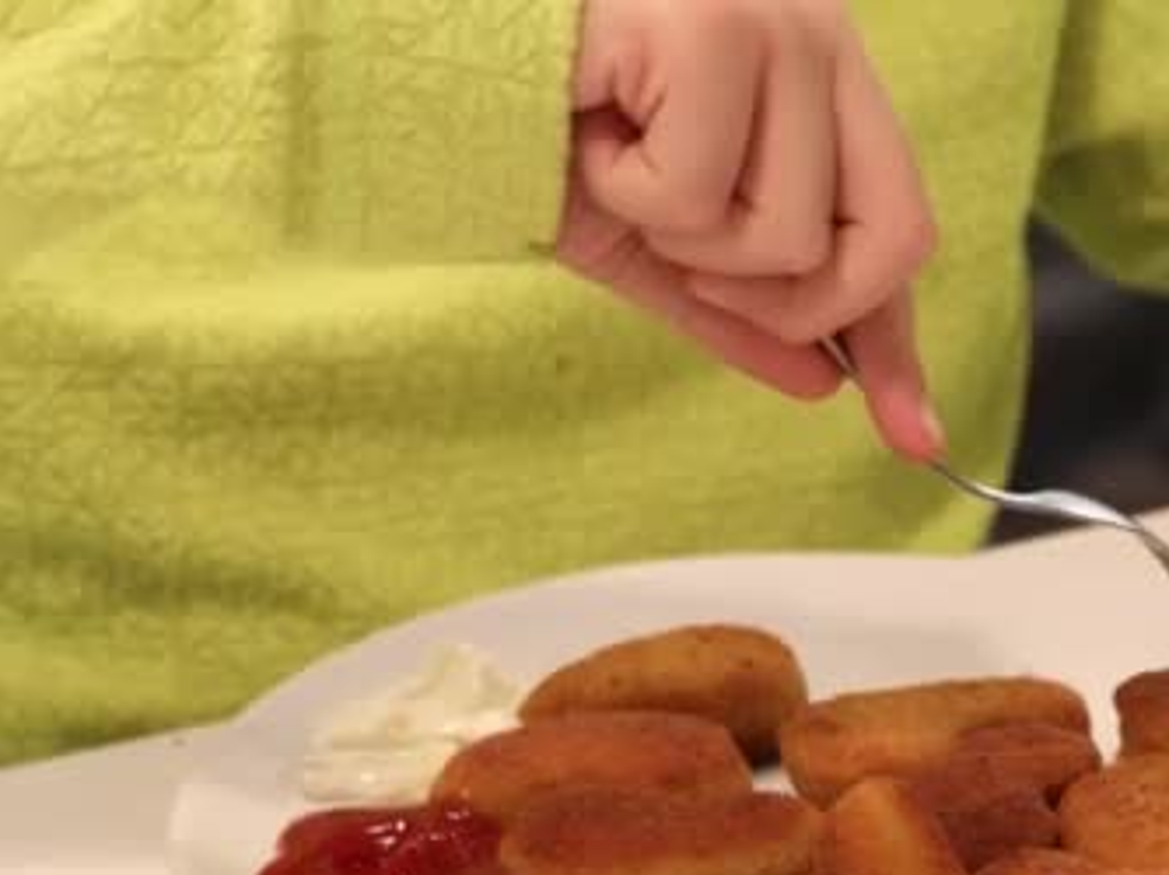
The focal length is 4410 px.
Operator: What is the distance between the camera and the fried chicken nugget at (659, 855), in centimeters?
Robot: I'd say 82.4 cm.
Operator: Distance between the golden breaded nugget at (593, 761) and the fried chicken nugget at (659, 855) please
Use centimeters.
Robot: It's about 4.4 cm.
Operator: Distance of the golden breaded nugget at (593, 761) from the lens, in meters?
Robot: Approximately 0.863 m.
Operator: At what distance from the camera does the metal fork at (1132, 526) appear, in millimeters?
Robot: Roughly 922 mm from the viewpoint.
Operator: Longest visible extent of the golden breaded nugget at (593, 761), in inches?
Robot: About 2.3 in.
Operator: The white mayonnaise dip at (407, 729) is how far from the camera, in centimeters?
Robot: I'd say 89.8 cm.
